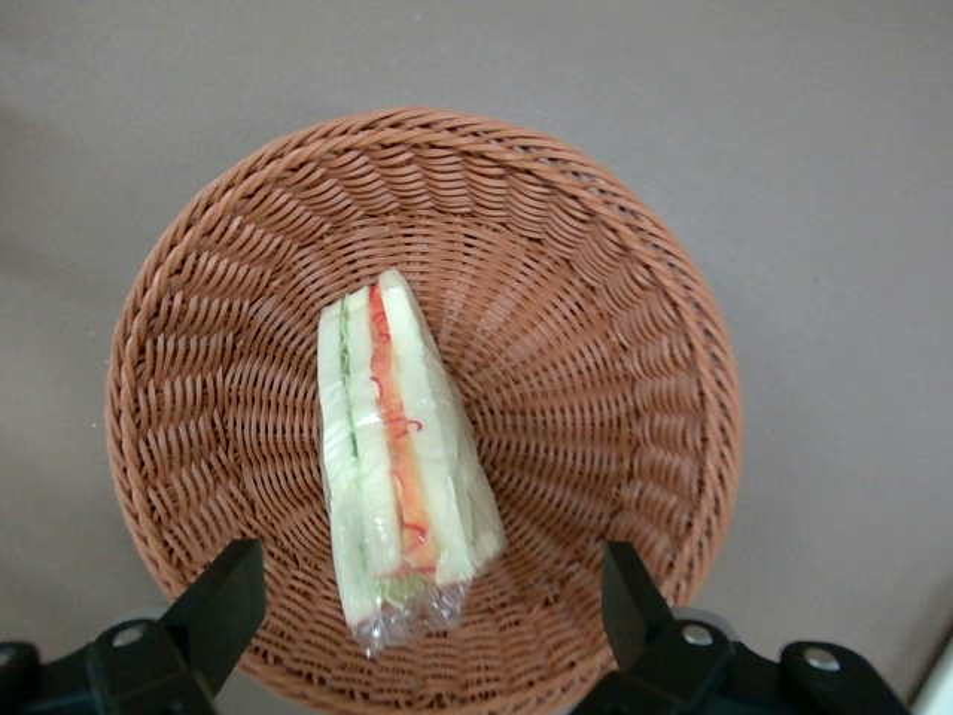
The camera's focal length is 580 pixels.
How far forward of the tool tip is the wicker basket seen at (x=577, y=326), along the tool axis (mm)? About 137 mm along the axis.
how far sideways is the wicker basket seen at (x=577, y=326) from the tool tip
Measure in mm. I'd say 61 mm to the right.
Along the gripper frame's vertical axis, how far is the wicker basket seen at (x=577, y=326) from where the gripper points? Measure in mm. Move 50 mm up.
